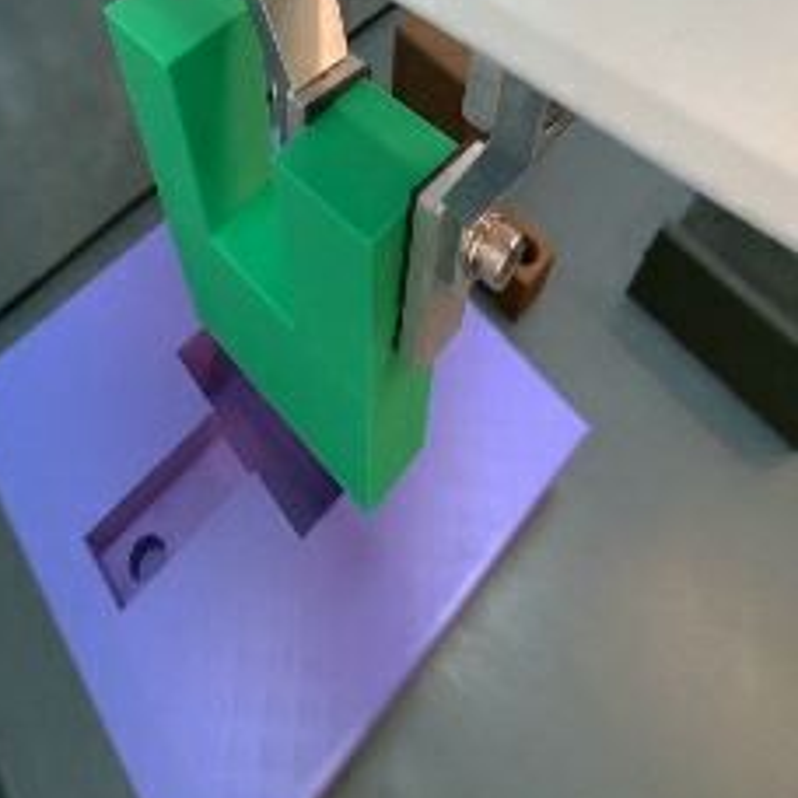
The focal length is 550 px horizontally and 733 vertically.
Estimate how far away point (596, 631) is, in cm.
28.3
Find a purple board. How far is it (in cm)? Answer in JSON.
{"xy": [232, 687], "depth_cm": 22.5}
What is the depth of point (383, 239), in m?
0.12
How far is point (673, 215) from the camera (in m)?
0.39
